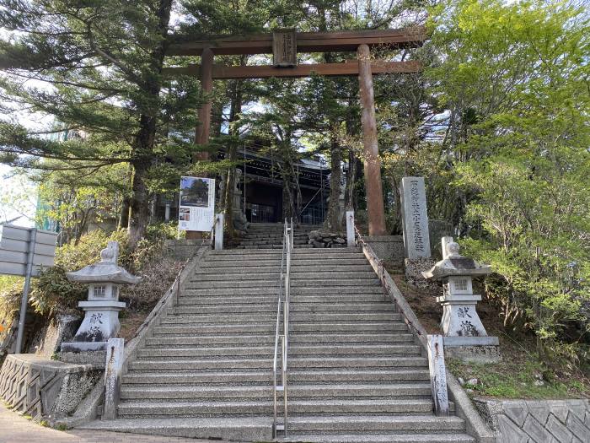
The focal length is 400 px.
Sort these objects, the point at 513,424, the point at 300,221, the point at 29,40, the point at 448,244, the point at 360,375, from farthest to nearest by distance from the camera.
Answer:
the point at 300,221 → the point at 29,40 → the point at 448,244 → the point at 360,375 → the point at 513,424

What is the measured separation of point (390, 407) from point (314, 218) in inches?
842

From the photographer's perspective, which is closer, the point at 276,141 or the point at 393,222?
the point at 393,222

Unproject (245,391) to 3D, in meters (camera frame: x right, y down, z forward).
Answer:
(-0.75, 2.58, 6.02)

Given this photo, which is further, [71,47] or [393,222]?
[393,222]

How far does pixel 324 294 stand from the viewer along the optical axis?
8938 mm

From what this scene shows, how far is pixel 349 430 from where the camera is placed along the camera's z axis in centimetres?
539

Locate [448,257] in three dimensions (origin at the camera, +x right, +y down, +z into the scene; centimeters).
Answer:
(285, 67, 737)

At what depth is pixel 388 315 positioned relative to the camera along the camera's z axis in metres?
7.92

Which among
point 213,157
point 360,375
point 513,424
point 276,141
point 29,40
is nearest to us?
point 513,424

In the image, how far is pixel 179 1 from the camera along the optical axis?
37.5 feet

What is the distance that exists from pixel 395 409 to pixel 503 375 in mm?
2037

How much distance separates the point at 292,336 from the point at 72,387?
3.62 m

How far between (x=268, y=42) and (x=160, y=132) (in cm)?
484

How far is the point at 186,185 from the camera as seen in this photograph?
11555 mm

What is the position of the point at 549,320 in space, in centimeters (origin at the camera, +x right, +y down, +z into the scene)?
(419, 162, 654)

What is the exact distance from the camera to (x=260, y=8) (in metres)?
14.1

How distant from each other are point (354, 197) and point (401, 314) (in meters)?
13.9

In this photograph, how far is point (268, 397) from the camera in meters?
5.98

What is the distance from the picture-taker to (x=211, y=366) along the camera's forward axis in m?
6.68

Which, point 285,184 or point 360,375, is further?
point 285,184

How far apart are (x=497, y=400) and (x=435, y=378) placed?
0.86m

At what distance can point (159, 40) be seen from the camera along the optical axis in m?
9.82
